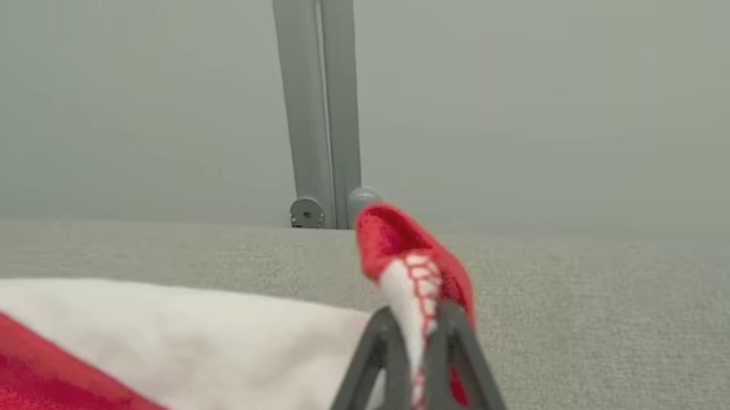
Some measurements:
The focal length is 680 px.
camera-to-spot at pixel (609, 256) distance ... 0.37 metres
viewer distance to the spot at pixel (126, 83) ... 0.70 metres
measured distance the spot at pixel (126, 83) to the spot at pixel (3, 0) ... 0.13 metres
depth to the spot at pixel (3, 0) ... 0.67 metres
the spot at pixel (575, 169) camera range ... 0.68 metres
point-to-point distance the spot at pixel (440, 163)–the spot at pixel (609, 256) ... 0.34 metres
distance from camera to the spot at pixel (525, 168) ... 0.69 metres
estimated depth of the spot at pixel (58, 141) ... 0.74 metres
